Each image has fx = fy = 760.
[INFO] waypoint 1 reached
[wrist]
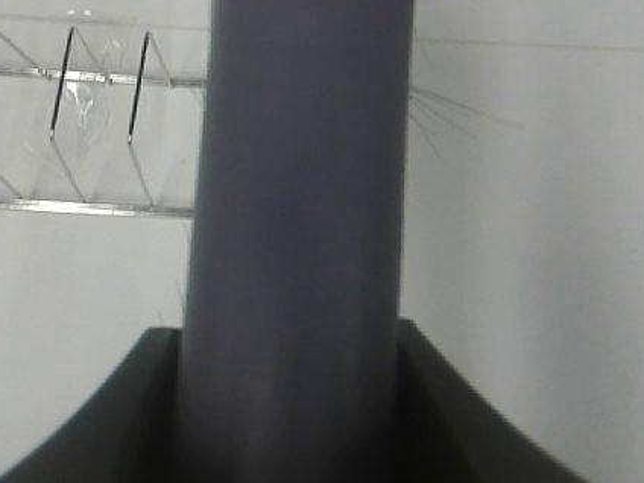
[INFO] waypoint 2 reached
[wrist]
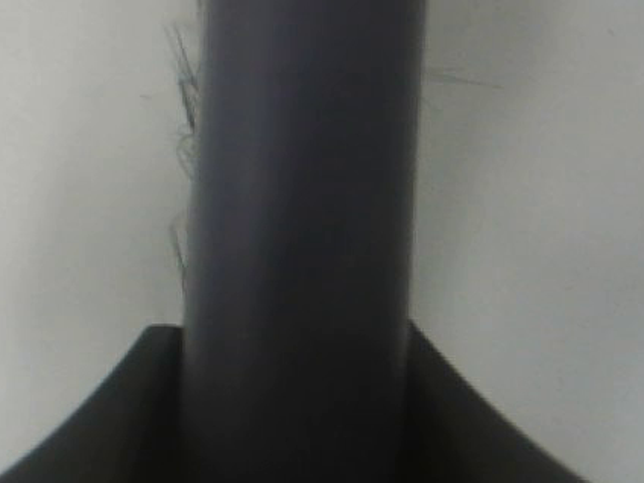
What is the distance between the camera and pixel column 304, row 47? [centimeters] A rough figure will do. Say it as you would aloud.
nine centimetres

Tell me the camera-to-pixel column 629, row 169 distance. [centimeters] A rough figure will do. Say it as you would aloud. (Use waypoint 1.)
forty-six centimetres

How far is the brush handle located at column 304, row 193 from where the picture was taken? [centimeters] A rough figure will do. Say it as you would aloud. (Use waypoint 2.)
nine centimetres

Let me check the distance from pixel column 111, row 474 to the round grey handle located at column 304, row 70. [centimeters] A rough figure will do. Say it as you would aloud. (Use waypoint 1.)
five centimetres

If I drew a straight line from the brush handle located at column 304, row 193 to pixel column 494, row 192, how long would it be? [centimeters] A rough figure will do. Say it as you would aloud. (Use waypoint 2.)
eleven centimetres

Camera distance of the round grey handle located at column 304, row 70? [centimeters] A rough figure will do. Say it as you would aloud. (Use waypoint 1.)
nine centimetres

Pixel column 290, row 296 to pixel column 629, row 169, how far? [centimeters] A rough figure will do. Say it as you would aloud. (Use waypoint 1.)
forty-one centimetres

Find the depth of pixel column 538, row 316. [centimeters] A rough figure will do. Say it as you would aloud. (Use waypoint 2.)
twenty centimetres

